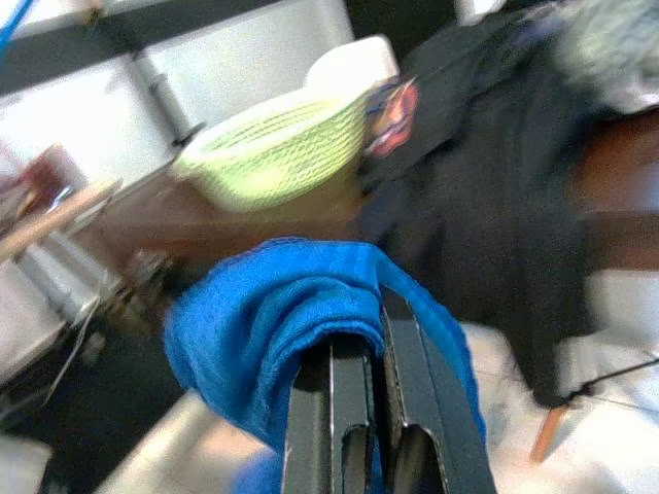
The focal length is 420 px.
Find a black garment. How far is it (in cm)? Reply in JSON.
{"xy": [467, 208], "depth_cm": 35.4}
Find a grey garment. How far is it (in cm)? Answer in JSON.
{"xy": [608, 46], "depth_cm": 39.6}
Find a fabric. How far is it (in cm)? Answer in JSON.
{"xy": [239, 331], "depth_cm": 9.2}
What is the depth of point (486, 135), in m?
0.378
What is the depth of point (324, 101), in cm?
69.5
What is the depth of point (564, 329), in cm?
35.0
